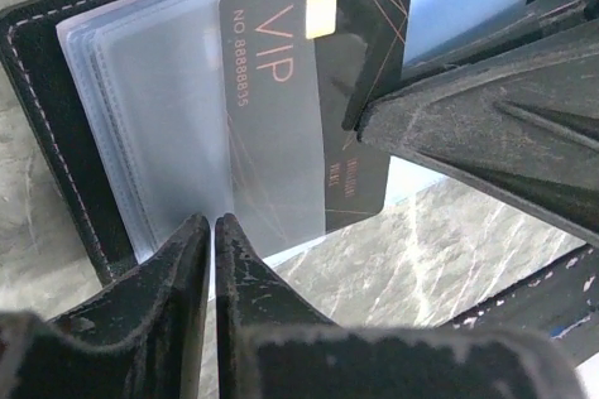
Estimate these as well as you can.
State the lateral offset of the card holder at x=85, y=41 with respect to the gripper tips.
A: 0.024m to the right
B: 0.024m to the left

B: 0.024m to the left

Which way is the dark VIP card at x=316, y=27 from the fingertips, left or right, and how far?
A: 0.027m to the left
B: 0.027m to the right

B: 0.027m to the right

